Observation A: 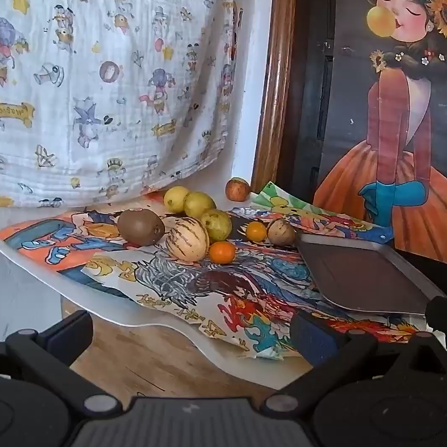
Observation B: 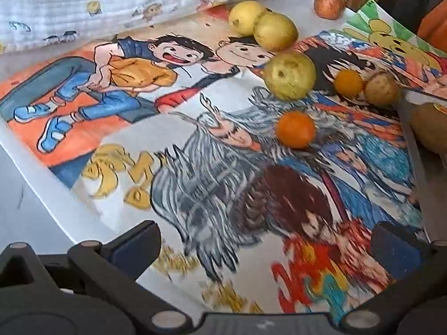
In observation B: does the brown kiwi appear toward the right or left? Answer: right
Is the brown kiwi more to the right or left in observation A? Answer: left
